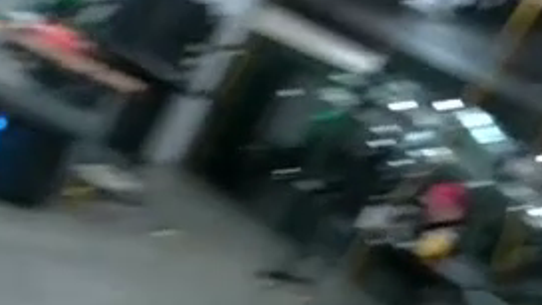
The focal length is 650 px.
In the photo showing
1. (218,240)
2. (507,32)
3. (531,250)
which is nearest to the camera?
(531,250)

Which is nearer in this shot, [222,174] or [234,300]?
[234,300]

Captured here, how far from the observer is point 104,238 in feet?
12.792

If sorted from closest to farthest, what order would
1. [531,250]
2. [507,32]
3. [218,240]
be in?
[531,250], [507,32], [218,240]

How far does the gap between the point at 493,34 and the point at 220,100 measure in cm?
220.5

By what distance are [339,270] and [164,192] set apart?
1593mm

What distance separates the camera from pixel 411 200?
4.373 metres

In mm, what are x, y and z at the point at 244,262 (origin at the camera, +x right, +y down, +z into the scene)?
(-192, 830, 4852)

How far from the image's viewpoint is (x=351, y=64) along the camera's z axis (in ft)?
16.195

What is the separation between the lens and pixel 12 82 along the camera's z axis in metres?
3.549

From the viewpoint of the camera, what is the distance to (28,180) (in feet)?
11.736

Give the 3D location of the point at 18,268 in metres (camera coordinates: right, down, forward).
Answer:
(-1.115, 0.523, 2.967)

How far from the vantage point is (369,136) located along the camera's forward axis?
4.719 metres

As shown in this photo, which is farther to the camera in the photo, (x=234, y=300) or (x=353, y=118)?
(x=353, y=118)

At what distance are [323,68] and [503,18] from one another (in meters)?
1.367

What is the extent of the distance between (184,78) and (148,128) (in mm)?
549

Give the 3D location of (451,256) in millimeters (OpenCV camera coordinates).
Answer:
(1174, 673, 4060)

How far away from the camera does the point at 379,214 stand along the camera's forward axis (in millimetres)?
4470

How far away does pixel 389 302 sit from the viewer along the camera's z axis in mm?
4168

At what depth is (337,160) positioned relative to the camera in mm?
4803

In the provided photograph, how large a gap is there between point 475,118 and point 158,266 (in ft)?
7.647

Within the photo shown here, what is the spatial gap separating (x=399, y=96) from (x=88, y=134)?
2.225 metres
